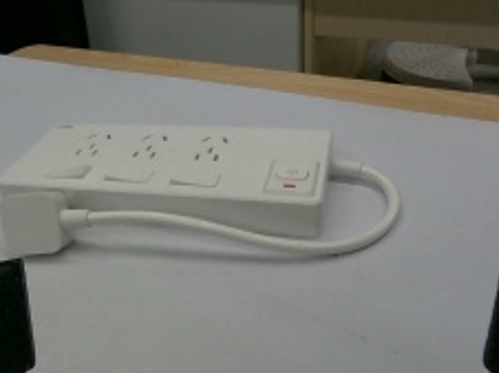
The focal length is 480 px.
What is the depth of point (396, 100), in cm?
44.4
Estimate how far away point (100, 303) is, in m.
0.25
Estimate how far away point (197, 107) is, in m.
0.43
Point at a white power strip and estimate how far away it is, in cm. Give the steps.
Location: (239, 179)
Edge pixels: (1, 192), (329, 173)
Size in the image = sqrt((329 - 1)^2 + (192 - 173)^2) = 329 px
Actual size: about 21.3 cm
Depth = focal length * actual size / size in the image = 480 * 21.3 / 329 = 31.1 cm
